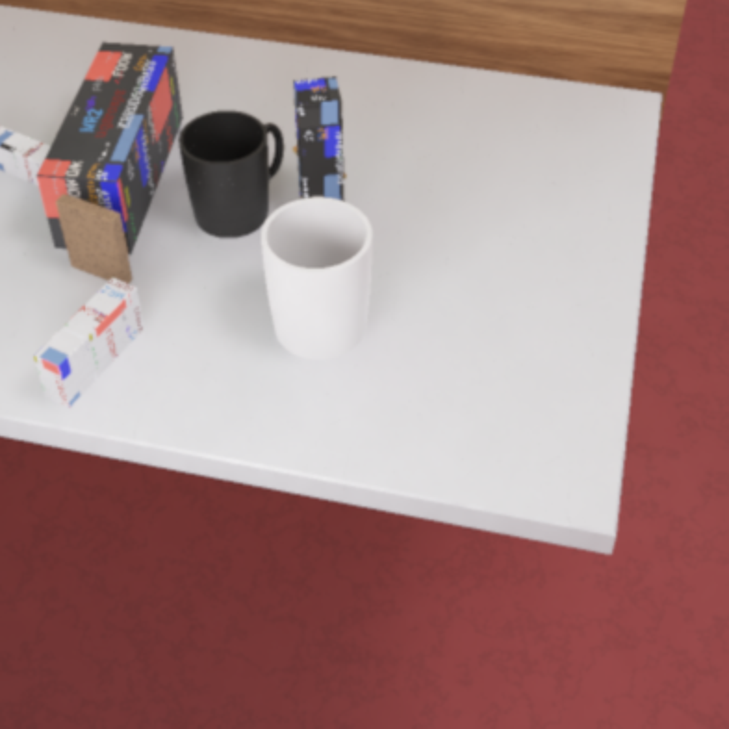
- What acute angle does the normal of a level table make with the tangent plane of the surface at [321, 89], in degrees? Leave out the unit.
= 90
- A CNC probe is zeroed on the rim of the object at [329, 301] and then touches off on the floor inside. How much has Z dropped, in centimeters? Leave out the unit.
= 11
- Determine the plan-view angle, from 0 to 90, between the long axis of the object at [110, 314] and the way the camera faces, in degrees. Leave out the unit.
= 29
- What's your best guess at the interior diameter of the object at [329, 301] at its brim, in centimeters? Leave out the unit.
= 9
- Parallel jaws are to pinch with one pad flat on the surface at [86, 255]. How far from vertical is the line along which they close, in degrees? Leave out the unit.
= 90
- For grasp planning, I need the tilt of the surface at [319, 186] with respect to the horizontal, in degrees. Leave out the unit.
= 90
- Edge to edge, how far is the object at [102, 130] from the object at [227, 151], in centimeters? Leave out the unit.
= 4
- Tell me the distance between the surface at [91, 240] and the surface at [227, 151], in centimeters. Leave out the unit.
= 17
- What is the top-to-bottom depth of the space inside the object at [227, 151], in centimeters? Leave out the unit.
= 9
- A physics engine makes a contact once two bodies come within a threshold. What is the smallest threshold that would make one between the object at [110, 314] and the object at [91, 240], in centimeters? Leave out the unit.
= 4
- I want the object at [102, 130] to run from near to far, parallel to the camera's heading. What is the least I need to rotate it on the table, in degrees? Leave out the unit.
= 7
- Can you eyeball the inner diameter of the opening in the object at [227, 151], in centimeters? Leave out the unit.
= 8
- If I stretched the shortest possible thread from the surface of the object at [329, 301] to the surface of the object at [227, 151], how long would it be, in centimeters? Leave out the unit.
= 9
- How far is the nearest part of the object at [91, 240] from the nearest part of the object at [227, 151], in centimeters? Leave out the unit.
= 9
